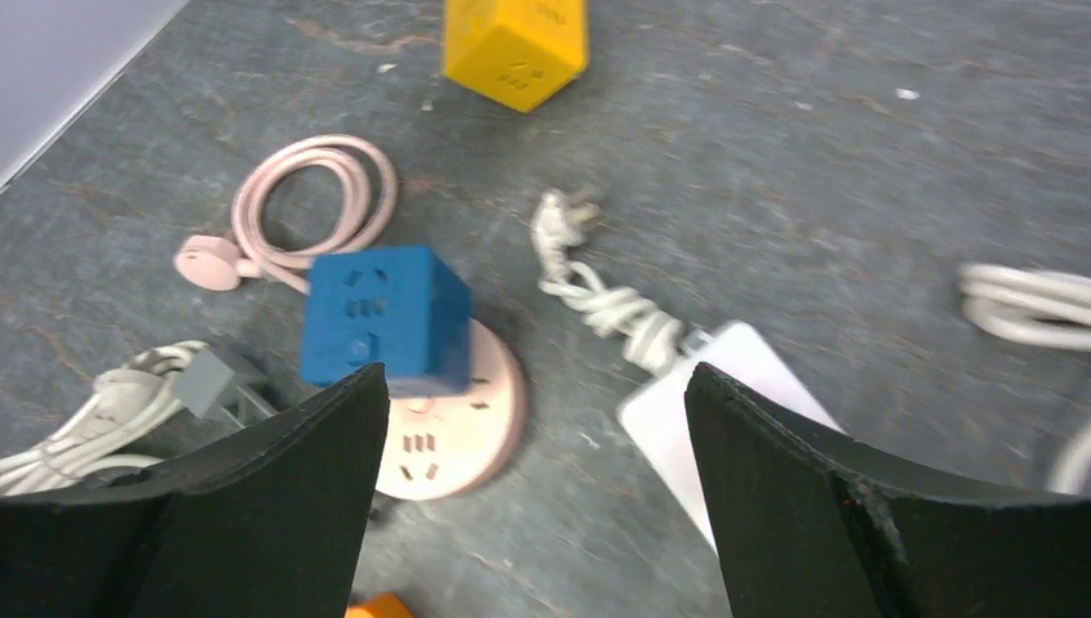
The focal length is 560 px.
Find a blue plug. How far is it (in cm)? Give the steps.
Pixel: (387, 299)
Endpoints: (304, 321), (468, 321)
Span in the image = 468 - 304 = 164 px
Real span: about 7.5 cm
Depth = focal length * real span / span in the image = 560 * 7.5 / 164 = 25.6 cm
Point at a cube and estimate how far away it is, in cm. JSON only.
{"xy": [512, 39], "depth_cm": 28.8}
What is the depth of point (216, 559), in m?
0.07
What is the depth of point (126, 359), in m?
0.36
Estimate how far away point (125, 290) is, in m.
0.38
